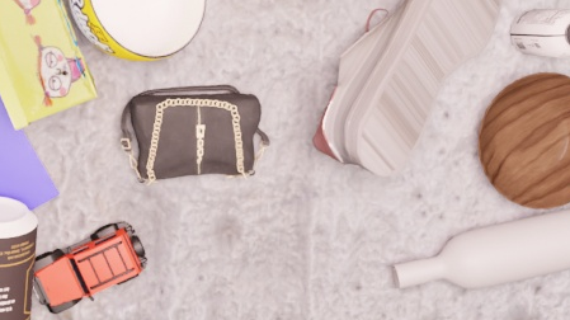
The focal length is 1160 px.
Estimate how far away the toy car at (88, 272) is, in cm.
98.9
